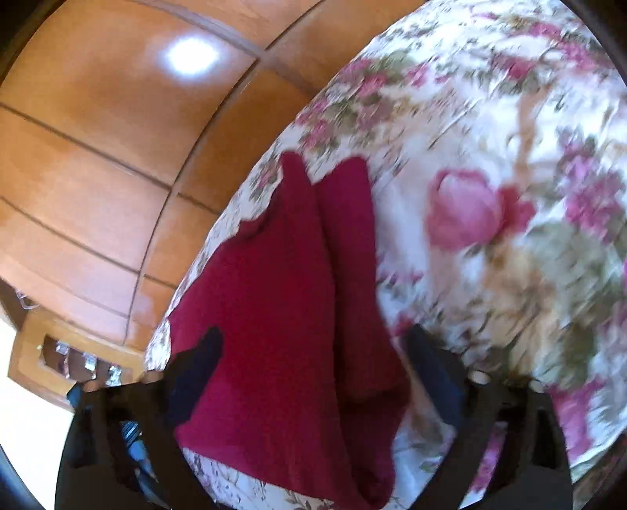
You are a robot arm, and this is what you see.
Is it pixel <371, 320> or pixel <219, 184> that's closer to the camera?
pixel <371, 320>
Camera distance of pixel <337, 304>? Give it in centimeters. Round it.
14
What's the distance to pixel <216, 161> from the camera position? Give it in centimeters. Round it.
49
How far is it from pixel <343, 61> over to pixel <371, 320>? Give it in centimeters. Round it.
50
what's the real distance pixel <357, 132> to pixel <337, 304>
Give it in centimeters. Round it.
19
